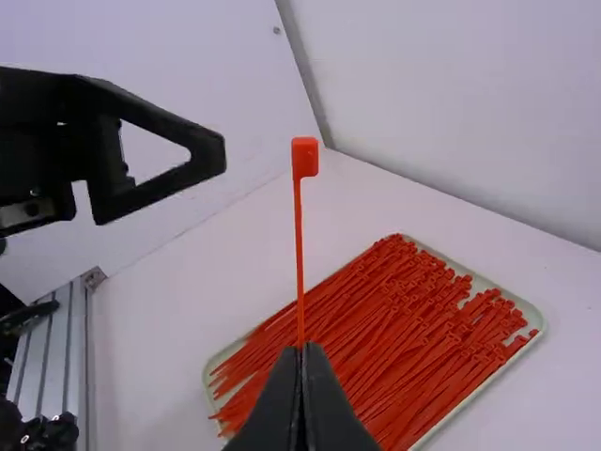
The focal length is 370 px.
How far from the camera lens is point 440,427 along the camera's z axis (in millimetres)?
362

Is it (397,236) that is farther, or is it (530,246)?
(397,236)

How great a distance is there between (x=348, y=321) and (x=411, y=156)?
0.384 m

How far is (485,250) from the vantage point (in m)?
0.527

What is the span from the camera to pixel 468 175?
61.9cm

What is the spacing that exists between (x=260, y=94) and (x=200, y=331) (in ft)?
1.762

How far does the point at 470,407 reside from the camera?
0.371 meters

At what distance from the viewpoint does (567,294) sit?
0.431 m

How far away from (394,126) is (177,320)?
539 mm

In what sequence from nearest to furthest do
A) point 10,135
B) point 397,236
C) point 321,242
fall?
point 10,135 < point 397,236 < point 321,242

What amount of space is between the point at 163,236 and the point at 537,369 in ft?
2.425

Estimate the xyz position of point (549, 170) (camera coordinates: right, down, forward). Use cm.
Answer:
(33.0, -7.9, 48.5)

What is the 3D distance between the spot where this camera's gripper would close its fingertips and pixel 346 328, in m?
0.405

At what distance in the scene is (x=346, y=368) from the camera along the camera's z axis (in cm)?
44.0

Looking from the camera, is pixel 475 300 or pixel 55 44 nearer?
pixel 475 300

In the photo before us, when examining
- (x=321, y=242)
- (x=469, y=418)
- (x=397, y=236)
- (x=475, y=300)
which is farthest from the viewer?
(x=321, y=242)

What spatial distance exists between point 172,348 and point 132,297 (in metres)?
0.202

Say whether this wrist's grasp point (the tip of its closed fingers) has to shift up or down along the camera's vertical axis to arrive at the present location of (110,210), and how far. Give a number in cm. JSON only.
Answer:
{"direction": "up", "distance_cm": 4.4}

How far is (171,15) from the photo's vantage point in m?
0.695

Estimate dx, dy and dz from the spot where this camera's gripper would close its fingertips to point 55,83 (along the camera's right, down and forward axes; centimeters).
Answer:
(-10.6, -9.8, 6.1)

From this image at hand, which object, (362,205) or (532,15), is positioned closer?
(532,15)

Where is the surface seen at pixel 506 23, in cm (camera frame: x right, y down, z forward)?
(24.5, -24.6, 43.6)

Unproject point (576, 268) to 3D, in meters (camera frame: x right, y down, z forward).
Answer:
(0.343, 0.048, 0.456)

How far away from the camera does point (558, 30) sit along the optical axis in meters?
0.393

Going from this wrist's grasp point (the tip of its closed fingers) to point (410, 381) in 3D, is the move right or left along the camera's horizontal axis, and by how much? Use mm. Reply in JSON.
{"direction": "right", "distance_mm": 119}

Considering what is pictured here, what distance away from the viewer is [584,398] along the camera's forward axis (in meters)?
0.345

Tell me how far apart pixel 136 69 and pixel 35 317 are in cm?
51.6
